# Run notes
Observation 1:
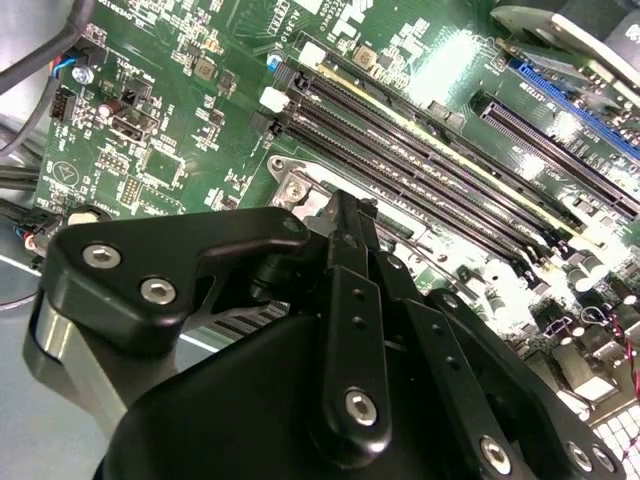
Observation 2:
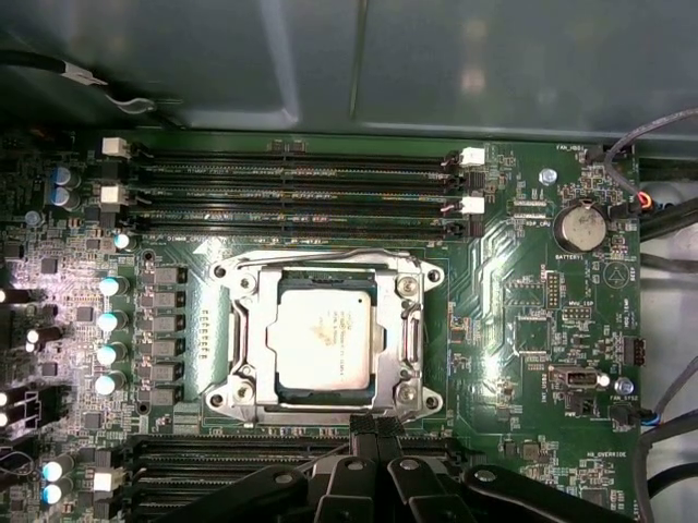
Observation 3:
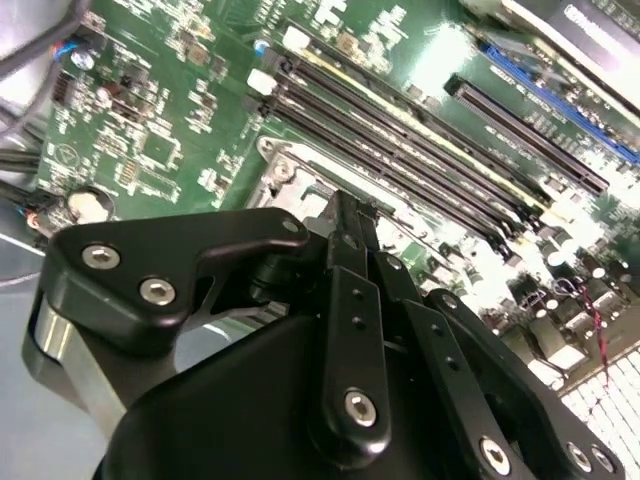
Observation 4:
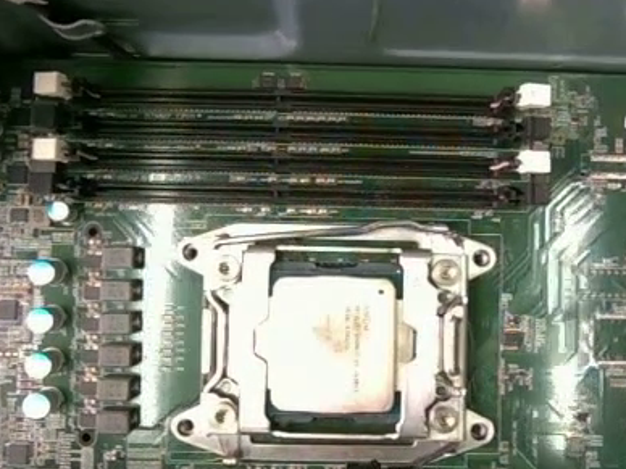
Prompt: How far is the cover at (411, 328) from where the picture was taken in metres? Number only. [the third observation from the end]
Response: 0.185

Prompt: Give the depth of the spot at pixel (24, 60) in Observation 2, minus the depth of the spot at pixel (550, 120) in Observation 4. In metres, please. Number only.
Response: -0.073

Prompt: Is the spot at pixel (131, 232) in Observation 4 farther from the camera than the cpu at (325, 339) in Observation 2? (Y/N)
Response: Y.

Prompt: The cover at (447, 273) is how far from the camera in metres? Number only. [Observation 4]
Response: 0.201

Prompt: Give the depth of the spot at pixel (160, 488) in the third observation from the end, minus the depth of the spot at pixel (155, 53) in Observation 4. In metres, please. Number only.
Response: -0.034

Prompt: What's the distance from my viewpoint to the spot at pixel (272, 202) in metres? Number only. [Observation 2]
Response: 0.188

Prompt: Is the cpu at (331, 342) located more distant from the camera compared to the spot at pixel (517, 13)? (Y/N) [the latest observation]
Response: Y.

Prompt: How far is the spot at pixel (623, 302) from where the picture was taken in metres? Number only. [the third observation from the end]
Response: 0.196

